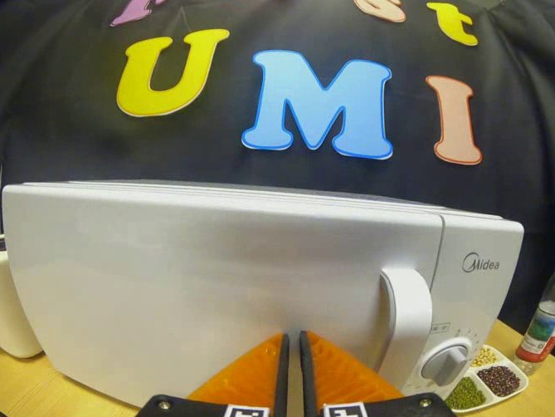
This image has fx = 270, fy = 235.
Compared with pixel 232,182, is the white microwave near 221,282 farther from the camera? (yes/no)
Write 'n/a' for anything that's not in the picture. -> no
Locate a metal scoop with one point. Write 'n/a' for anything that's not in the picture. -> n/a
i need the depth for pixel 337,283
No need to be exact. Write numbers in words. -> five inches
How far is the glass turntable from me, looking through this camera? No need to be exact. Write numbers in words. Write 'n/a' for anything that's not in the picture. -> n/a
